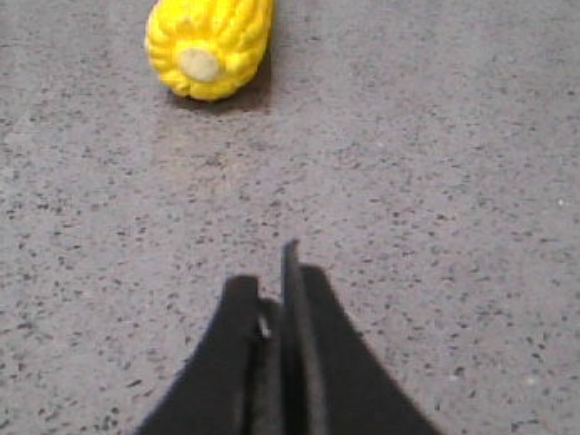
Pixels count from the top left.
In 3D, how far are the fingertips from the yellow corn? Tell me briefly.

Distance from the claw tips to the yellow corn is estimated at 22.9 centimeters.

